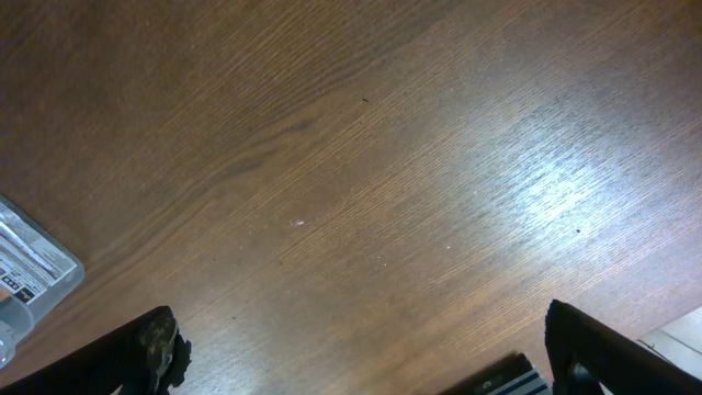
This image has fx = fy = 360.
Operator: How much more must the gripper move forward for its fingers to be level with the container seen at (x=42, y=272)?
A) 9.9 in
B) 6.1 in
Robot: B
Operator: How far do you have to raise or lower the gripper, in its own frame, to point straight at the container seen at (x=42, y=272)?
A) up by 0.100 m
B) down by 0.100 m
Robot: B
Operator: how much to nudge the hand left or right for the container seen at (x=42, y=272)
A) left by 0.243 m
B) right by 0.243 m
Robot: A
